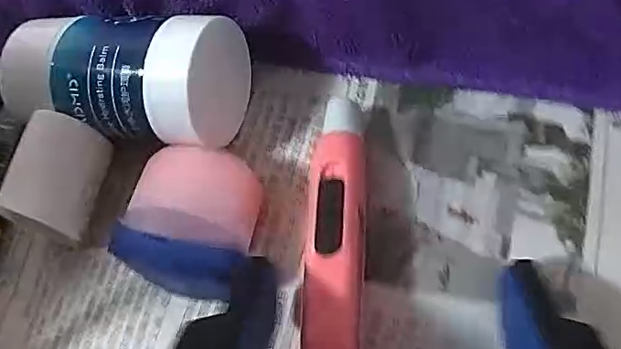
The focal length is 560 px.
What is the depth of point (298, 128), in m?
0.16
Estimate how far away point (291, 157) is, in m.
0.15
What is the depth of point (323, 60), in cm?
15.6
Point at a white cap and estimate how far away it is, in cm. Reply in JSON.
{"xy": [196, 66], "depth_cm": 13.1}
